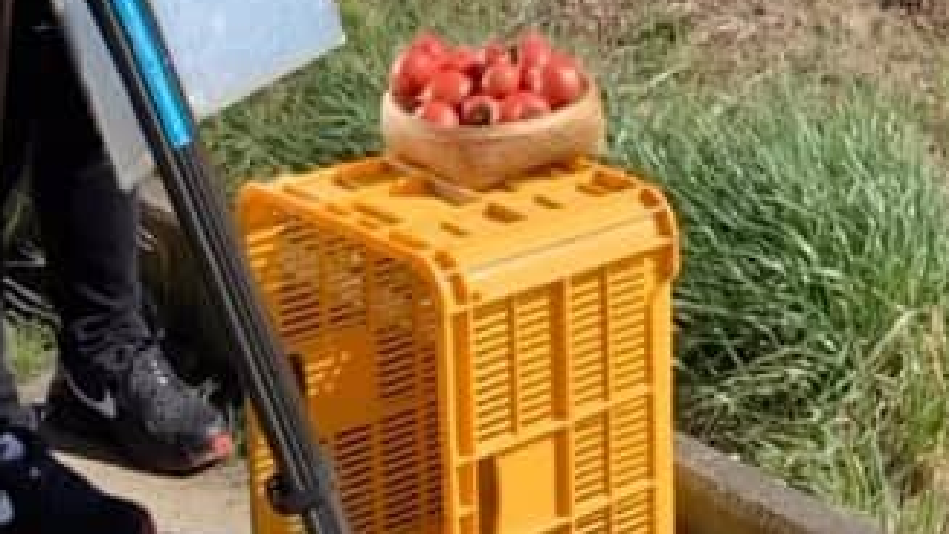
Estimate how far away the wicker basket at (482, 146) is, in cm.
339.8
